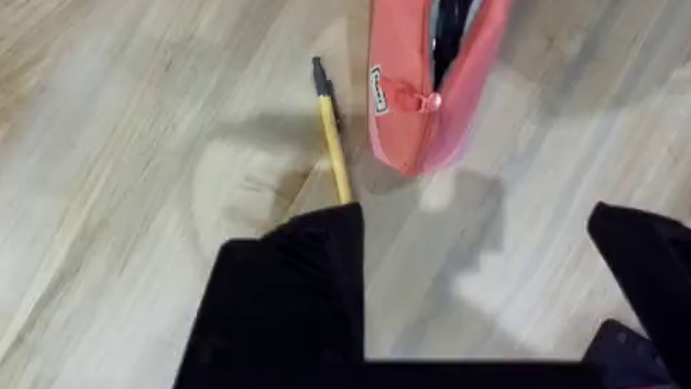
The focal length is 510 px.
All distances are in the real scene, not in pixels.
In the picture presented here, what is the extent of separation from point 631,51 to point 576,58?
0.164 ft

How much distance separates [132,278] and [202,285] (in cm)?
5.8

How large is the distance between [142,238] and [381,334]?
216mm

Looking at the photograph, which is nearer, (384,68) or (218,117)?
(384,68)

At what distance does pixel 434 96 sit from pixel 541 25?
162 millimetres

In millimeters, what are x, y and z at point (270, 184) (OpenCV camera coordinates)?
(-63, -8, 433)

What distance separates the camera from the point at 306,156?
1.420 ft

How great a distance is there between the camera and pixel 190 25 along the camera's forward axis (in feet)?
1.396

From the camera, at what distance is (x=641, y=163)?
1.453 feet

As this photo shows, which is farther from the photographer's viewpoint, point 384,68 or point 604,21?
point 604,21

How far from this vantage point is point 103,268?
43.1 centimetres

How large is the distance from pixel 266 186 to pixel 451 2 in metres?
0.213

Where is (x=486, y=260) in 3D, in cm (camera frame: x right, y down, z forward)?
(12.3, 5.7, 44.2)

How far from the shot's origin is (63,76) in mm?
424

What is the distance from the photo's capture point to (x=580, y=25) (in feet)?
1.432

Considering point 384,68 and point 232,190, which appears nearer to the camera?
point 384,68

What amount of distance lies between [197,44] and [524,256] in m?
0.332

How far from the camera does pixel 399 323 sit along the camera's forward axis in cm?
44.1

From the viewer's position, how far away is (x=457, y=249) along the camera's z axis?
44.0 cm

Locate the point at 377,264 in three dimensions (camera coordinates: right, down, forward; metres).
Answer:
(0.027, 0.060, 0.438)

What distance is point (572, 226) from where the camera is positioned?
443 millimetres
